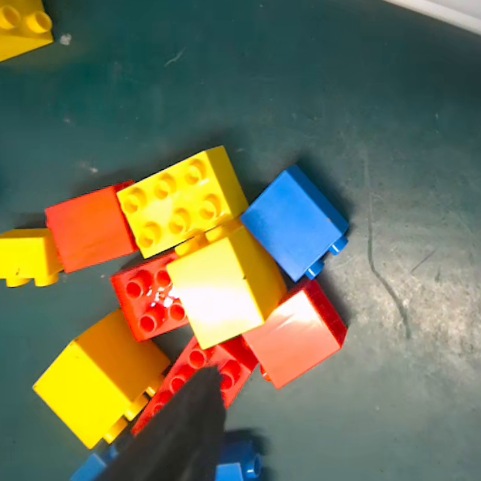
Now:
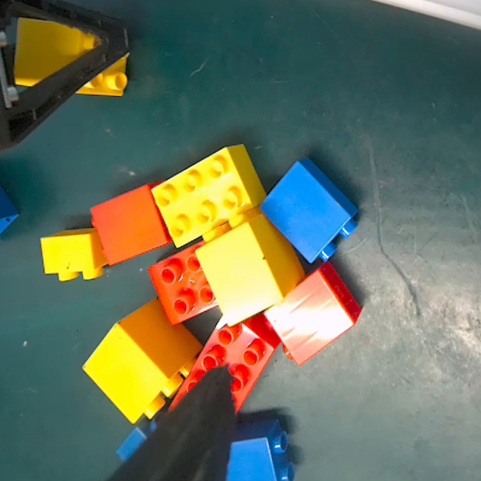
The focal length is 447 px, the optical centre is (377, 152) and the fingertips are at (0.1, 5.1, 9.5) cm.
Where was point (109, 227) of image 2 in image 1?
[66, 231]
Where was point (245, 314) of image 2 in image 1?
[219, 337]
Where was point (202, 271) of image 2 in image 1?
[172, 287]
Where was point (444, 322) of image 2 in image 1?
[435, 346]
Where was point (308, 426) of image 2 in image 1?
[284, 449]
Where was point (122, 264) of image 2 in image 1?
[81, 271]
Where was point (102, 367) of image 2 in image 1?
[55, 388]
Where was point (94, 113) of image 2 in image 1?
[51, 99]
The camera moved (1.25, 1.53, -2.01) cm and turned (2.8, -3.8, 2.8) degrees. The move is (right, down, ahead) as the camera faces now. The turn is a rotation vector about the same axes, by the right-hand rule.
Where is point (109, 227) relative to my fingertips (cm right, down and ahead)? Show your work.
Match in image 1: (66, 231)
Lens distortion: small
With the camera's turn undone = (66, 231) rotated by (-2.8, 3.8, -2.8) degrees = (110, 264)
Parallax in y = 264 − 227 = 37 px
Pixels from centre = 264 − 152 = 112 px
Depth = (focal length × move down − pixels from centre × move ahead) ÷ parallax = (447 × 1.53 − 112 × (-2.01)) ÷ 37 = (683.91 − (-225.12)) ÷ 37 = 909.03 ÷ 37 = 24.6 cm
Right of the camera ≈ -14.8 cm
Down from the camera ≈ 3.9 cm
Offset = (right, down, depth) − fingertips = (-14.8, 3.9, 24.6) − (0.1, 5.1, 9.5) = (-14.9, -1.2, 15.1) cm
Between the fingers? no
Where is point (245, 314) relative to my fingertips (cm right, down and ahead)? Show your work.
Match in image 1: (219, 337)
Lens distortion: small
With the camera's turn undone = (219, 337) rotated by (-2.8, 3.8, -2.8) degrees = (258, 366)
Parallax in y = 366 − 314 = 52 px
Pixels from centre = 366 − 152 = 214 px
Depth = (focal length × move down − pixels from centre × move ahead) ÷ parallax = (447 × 1.53 − 214 × (-2.01)) ÷ 52 = (683.91 − (-430.14)) ÷ 52 = 1114.05 ÷ 52 = 21.4 cm
Right of the camera ≈ -6.3 cm
Down from the camera ≈ 7.2 cm
Offset = (right, down, depth) − fingertips = (-6.3, 7.2, 21.4) − (0.1, 5.1, 9.5) = (-6.4, 2.1, 11.9) cm
Between the fingers? no
